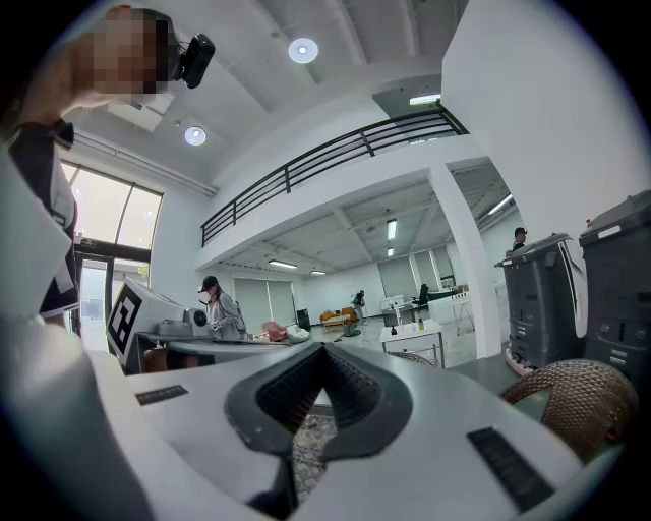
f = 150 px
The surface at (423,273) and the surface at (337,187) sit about 5.04 meters from each other.
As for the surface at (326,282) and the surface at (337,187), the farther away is the surface at (326,282).
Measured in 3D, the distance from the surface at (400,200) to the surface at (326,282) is 3.86 meters.
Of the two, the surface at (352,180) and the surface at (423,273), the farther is the surface at (423,273).
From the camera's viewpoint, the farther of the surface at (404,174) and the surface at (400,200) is the surface at (400,200).
